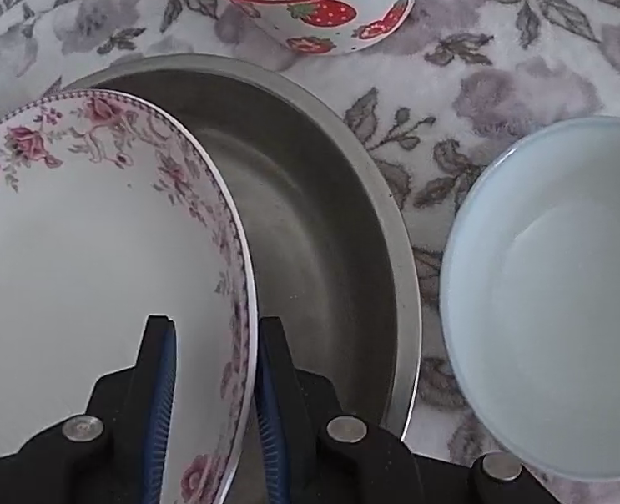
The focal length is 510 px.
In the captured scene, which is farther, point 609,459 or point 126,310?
point 126,310

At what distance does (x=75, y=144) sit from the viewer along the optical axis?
0.551 ft

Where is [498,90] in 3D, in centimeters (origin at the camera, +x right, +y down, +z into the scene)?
(9.2, -7.2, 22.2)

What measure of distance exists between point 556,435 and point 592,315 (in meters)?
0.049

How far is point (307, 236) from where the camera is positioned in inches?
7.67

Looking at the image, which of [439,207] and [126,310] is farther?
[439,207]

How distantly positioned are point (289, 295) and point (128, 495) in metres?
0.128

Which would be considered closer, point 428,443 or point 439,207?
point 428,443

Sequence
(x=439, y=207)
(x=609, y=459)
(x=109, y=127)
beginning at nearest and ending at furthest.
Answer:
(x=609, y=459)
(x=109, y=127)
(x=439, y=207)

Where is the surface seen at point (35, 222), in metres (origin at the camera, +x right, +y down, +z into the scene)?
(-0.108, -0.010, 0.182)

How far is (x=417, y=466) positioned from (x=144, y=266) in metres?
0.115

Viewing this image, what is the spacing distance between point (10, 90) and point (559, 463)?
1.063 ft

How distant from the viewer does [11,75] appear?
0.259 m

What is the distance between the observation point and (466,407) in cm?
19.0

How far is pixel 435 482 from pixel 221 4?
11.40 inches

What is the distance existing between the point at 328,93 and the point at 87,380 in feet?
0.571

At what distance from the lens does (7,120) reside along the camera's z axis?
165 mm

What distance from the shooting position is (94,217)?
0.174 metres

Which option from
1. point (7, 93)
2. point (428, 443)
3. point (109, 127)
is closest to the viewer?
point (109, 127)

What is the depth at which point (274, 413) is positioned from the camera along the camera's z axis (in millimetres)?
90

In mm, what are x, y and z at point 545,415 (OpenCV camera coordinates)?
(88, 60, 168)

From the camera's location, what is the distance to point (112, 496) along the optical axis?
6.7cm

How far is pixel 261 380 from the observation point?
0.105 m
